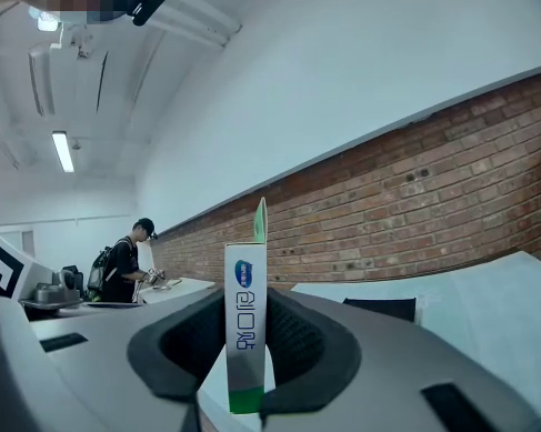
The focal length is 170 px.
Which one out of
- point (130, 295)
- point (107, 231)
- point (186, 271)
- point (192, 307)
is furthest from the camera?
point (107, 231)

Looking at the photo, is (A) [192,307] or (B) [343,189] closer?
(A) [192,307]

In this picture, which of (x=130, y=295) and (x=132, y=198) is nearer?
(x=130, y=295)

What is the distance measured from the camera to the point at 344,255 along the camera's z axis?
857 millimetres

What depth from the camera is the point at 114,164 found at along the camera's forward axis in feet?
8.27

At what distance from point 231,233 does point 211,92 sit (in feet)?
4.08

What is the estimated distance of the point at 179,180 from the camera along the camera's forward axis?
162.8cm

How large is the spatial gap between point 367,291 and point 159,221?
254.2 cm

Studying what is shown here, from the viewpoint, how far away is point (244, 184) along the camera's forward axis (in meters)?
1.05

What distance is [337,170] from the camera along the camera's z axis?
841mm

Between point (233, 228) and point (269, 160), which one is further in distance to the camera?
point (233, 228)

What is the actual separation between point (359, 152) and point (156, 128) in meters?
2.79

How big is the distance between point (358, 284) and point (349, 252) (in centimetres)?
16.8

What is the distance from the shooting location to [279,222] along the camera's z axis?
3.567 ft

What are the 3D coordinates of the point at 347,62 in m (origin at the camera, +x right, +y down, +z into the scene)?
(0.384, -0.707, 0.589)

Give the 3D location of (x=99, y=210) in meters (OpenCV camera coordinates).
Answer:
(-3.594, -0.070, 2.503)

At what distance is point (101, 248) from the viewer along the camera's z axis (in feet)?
8.06

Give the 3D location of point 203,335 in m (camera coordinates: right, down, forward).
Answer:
(-0.032, 0.062, 0.072)

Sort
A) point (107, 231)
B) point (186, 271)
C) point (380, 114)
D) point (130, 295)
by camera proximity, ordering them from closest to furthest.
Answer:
point (380, 114) < point (130, 295) < point (186, 271) < point (107, 231)

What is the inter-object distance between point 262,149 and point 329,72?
1.775 ft

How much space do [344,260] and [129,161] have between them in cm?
391.9

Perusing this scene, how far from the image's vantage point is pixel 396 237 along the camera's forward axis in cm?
70.5

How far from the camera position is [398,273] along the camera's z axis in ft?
2.30
